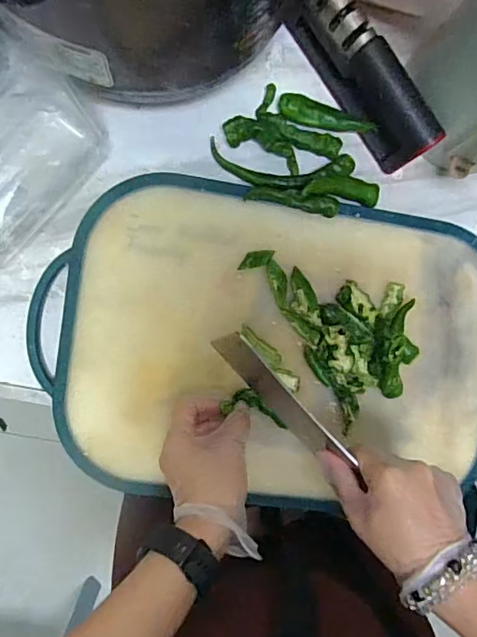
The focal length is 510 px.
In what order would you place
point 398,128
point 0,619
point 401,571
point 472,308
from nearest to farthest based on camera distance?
point 401,571 < point 398,128 < point 472,308 < point 0,619

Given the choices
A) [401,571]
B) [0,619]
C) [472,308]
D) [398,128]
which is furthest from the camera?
[0,619]

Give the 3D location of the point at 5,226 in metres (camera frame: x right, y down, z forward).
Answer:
(-0.218, -0.086, 0.484)

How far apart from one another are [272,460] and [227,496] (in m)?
0.110

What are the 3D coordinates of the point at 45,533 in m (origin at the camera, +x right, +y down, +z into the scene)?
(-0.515, 0.575, 1.340)

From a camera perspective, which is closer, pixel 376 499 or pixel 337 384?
pixel 376 499

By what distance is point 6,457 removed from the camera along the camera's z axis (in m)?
1.343

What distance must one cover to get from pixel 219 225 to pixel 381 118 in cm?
18.2

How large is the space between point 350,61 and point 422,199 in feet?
0.514

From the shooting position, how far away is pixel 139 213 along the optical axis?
479 millimetres

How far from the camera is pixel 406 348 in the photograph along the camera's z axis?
19.68 inches

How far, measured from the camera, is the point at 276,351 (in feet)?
1.601

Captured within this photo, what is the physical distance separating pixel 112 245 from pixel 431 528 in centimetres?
35.7

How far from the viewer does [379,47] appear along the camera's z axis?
0.452m

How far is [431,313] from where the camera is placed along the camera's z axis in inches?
20.24

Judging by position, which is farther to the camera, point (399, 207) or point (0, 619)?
point (0, 619)

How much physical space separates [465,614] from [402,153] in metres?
0.377

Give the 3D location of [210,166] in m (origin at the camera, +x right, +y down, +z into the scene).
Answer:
(-0.027, -0.149, 0.509)

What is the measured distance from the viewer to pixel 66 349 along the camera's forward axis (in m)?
0.479

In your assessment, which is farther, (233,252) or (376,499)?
(233,252)

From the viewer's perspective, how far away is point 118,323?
0.480 meters

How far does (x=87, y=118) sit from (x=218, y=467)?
343mm

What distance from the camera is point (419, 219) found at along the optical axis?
528 mm
